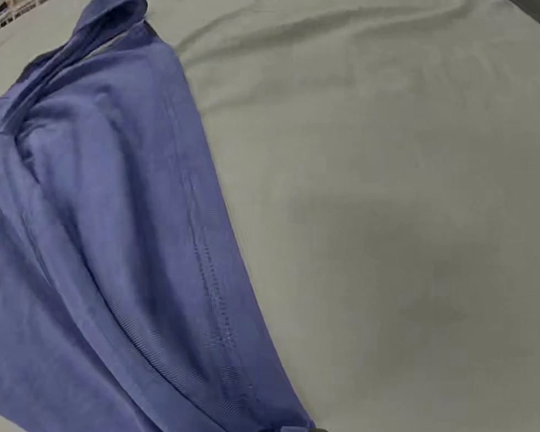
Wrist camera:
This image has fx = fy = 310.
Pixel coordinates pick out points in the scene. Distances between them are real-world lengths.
Input: Distance between point (457, 163) and point (386, 70) please
Output: Straight line: 10.1cm.
Input: Distance between point (440, 159) and point (377, 38) please
Output: Straight line: 16.1cm.
Input: Distance between point (475, 200) and point (457, 119) please
Output: Straight line: 6.8cm.
Input: Give the depth of point (440, 159) relative to the camera.
Output: Maybe 16.2cm.
Input: Find the depth of point (514, 71).
Output: 23.8cm.
